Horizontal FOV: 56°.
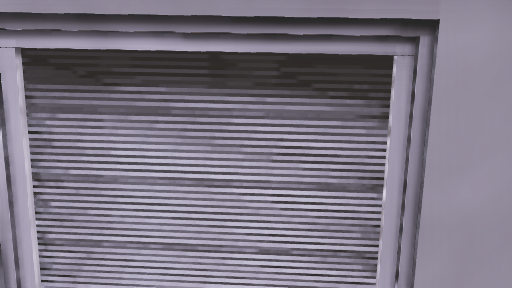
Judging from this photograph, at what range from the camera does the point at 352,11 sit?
98.9cm

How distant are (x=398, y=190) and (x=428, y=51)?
0.32 meters

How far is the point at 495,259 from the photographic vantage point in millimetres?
1086

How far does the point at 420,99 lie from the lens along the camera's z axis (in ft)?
3.41

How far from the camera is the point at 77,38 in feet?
3.50

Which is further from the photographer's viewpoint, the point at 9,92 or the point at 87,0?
the point at 9,92

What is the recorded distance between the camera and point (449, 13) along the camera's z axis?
0.98 meters

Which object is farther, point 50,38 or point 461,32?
point 50,38

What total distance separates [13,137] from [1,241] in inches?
10.40

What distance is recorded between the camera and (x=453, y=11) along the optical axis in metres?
0.98

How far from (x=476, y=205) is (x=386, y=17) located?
1.512ft

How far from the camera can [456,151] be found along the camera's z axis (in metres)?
1.04

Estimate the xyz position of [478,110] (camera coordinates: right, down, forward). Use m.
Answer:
(0.473, -0.071, 1.017)

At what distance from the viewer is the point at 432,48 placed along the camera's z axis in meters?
1.01

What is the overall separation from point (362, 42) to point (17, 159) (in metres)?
0.84

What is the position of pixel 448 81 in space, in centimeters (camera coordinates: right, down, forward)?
(40.6, -13.2, 100.8)

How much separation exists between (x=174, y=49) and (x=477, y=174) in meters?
0.72

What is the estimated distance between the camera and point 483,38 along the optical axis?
38.79 inches

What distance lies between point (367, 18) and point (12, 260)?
1019 mm

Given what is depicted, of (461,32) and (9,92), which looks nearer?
(461,32)

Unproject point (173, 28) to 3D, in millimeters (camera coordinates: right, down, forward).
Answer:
(-179, -251, 1038)
